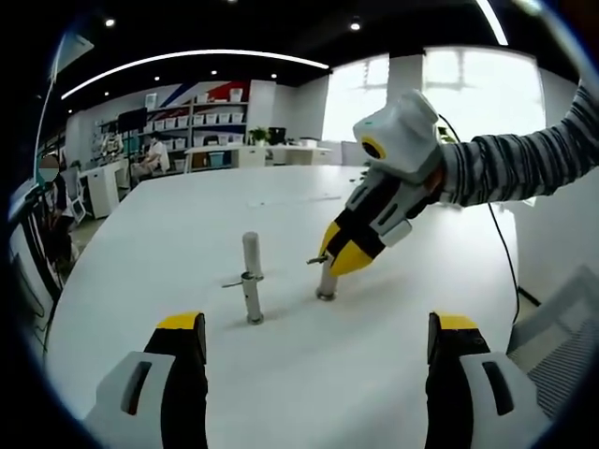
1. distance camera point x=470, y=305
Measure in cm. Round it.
22 cm
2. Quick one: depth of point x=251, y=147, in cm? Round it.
263 cm
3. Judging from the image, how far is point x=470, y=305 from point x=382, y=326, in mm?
168 mm
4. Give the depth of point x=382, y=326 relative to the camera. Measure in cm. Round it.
20 cm
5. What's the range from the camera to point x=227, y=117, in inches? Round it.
160 in
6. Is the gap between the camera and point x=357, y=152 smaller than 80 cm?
no
